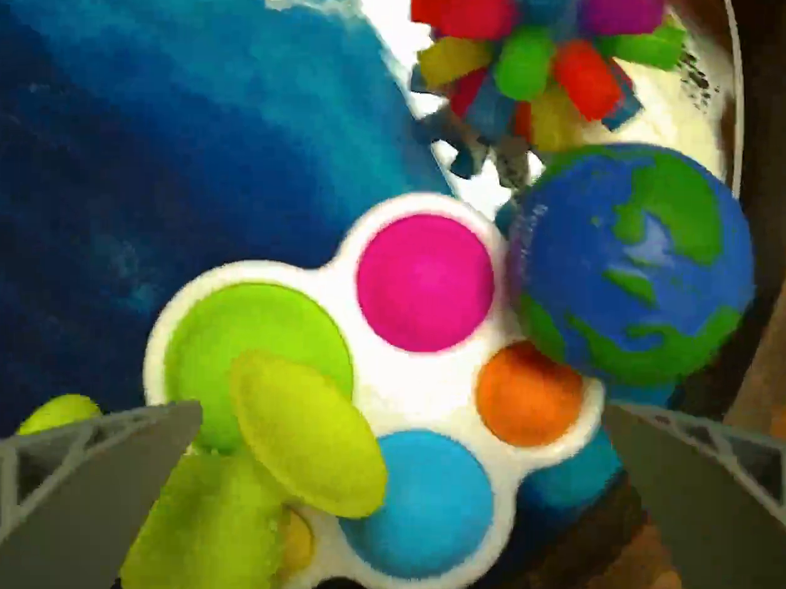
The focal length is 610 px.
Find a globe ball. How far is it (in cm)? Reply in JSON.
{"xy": [636, 262], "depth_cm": 13.3}
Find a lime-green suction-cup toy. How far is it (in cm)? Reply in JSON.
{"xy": [240, 534], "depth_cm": 14.6}
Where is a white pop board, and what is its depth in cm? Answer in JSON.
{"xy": [425, 283], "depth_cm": 18.7}
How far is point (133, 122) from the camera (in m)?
0.200
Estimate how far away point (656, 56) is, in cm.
15.3
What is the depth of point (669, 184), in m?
0.136
